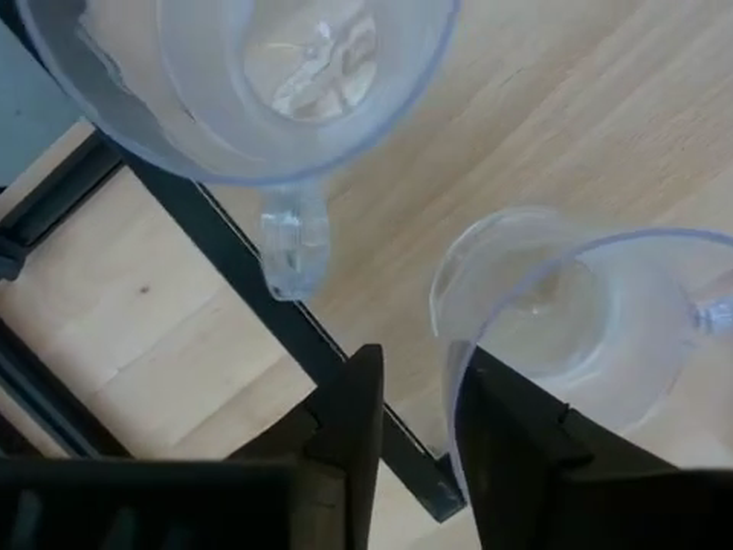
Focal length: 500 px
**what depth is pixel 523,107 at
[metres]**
0.155

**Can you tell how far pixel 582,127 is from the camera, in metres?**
0.155

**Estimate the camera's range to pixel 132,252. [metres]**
0.325

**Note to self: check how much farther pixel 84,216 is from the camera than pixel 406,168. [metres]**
0.161

